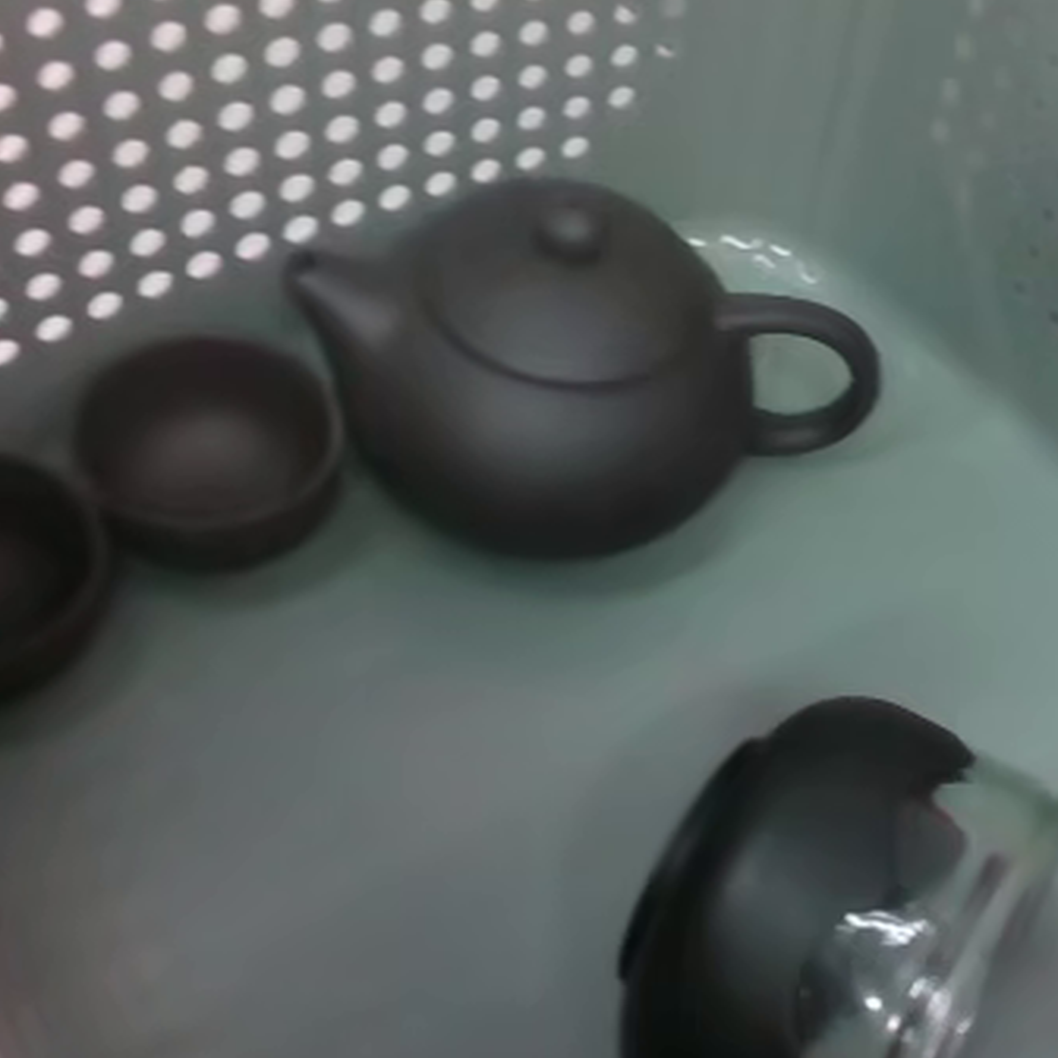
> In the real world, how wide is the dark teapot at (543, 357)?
Approximately 3.3 in.
